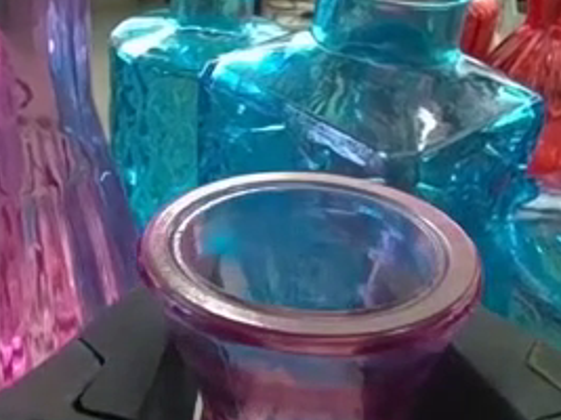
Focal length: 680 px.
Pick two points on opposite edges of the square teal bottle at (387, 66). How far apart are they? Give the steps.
Physical size ≈ 6.7 cm
Edges: (271, 43), (539, 97)
Size in the image = √((539 - 271)² + (97 - 43)²) = 273 px
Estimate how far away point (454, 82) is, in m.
0.15
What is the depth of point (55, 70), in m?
0.10
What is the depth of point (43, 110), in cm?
10.3
